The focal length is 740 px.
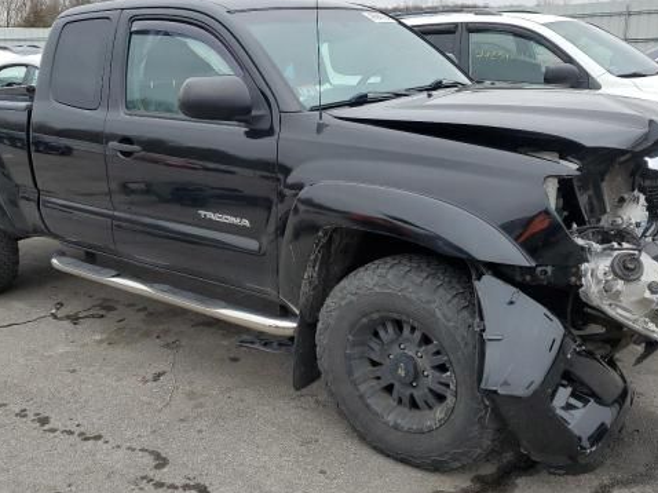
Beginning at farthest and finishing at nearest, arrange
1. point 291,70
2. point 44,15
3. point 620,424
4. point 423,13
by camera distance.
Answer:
point 44,15, point 423,13, point 291,70, point 620,424

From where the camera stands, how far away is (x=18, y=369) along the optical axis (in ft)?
13.2

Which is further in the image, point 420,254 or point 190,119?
point 190,119

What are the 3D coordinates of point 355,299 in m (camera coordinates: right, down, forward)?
(0.11, 0.21, 2.98)

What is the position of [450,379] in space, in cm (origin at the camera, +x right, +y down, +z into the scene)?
(46, 50, 283)

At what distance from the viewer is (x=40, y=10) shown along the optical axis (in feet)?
160

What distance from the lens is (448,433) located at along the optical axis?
284 centimetres

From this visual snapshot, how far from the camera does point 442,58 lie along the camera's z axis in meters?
4.24

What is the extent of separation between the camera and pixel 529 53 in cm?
652

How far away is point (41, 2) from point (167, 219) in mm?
52610

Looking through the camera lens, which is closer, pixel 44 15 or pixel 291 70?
pixel 291 70

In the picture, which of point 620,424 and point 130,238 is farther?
point 130,238

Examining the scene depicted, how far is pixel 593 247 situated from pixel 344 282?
3.19 feet

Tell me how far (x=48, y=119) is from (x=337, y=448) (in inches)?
96.6

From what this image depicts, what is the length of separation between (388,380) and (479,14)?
4.80m

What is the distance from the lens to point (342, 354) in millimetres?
3079

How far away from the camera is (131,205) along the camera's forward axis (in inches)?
150

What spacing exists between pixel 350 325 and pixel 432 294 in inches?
15.8

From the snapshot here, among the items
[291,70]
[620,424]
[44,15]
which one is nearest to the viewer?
[620,424]

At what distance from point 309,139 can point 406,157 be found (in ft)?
1.56

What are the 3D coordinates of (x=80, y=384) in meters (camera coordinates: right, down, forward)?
(-1.30, 0.72, 3.84)

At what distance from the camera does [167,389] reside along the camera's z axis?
378cm

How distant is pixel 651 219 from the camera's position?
3.03 metres
